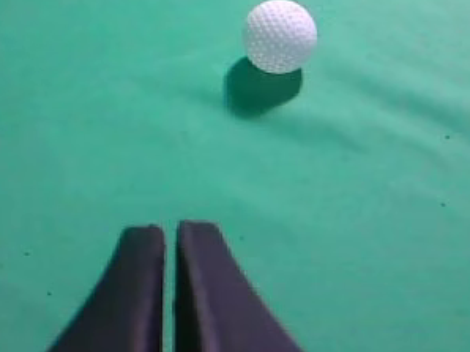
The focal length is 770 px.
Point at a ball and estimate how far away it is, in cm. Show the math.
Position in the image: (279, 33)
Opposite edges: (245, 36), (316, 36)
Size in pixels = 316 − 245 = 71 px
Real size ≈ 3.7 cm
Distance = focal length × real size ÷ size in pixels = 770 × 3.7 ÷ 71 = 40.1 cm
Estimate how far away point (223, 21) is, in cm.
46.2
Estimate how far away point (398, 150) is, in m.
0.39
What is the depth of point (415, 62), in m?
0.43
